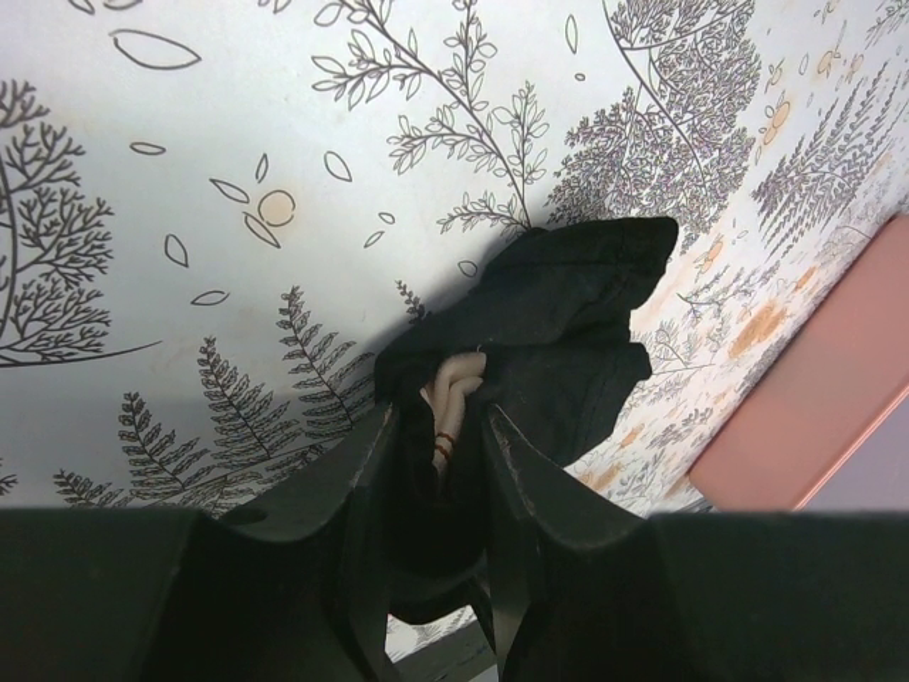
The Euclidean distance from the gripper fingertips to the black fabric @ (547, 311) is 40 millimeters.
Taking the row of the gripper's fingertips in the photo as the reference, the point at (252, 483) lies below it.
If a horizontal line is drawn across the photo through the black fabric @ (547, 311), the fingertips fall below it.
